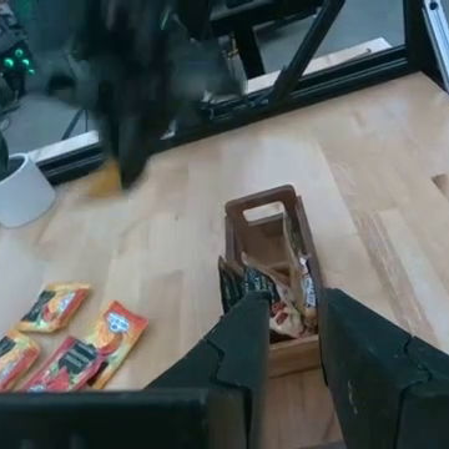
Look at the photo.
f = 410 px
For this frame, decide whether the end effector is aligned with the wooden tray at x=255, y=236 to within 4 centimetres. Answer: No.
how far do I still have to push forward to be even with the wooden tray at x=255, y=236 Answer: About 27.8 centimetres.
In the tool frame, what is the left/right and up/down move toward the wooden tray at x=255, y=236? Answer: 0.8 centimetres left; 8.9 centimetres down.
